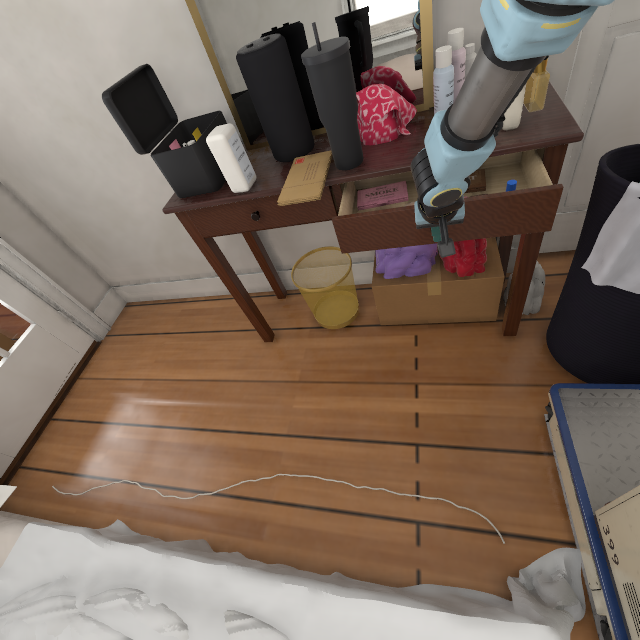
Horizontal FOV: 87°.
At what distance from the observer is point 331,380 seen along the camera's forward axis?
1.384m

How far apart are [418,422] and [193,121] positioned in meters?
1.247

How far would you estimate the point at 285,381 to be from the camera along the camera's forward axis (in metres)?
1.443

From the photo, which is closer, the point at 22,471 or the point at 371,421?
the point at 371,421

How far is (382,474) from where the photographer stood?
3.641 ft

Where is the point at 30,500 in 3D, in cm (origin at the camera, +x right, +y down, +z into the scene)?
(-122.2, 76.2, 142.6)

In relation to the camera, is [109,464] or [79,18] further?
[109,464]

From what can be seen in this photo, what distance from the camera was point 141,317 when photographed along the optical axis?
2010 mm

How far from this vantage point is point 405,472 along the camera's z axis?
1095 mm

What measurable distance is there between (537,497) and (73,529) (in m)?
1.321

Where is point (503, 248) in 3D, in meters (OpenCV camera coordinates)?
(0.709, -0.276, 1.304)

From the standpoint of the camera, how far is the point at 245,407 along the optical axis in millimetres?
1417

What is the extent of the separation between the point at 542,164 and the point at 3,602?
170.4 centimetres

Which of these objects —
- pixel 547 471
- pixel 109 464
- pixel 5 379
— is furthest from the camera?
pixel 5 379

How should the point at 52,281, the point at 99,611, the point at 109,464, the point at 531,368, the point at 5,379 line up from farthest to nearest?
the point at 52,281 > the point at 5,379 > the point at 109,464 > the point at 531,368 > the point at 99,611

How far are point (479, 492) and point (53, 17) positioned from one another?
190.1cm

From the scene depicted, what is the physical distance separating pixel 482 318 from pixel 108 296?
6.677 ft

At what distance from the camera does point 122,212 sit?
1.573 meters

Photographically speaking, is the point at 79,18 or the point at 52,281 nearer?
the point at 79,18

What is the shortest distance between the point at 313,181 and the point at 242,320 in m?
1.034

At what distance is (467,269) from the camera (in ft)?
3.869

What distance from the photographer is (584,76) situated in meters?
0.977

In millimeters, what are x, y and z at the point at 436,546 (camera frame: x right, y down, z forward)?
(329, 640, 954)
